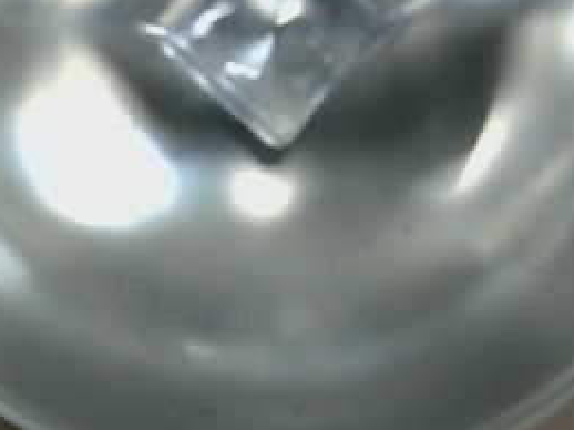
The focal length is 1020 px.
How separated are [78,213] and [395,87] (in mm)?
40

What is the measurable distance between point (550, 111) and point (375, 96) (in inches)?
0.77

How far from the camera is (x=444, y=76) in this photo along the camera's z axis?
12.2 centimetres

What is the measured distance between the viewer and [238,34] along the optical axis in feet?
0.42

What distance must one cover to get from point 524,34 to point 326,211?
0.03m

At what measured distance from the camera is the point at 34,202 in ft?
0.38

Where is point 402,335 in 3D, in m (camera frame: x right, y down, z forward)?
(0.012, 0.013, 0.111)

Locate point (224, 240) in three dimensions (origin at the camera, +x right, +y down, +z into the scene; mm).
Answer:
(-7, 3, 118)

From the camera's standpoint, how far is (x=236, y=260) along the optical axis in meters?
0.12

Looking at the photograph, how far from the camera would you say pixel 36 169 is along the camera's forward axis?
0.12 metres

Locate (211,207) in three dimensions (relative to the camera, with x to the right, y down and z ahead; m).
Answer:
(-0.009, -0.001, 0.120)

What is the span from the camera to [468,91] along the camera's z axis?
0.12m

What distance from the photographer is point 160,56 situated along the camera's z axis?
0.418ft

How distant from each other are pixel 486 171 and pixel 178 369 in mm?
41

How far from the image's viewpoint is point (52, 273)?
0.379ft

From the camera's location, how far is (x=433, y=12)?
12.3 centimetres

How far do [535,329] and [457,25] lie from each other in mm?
37

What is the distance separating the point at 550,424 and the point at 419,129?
293 mm
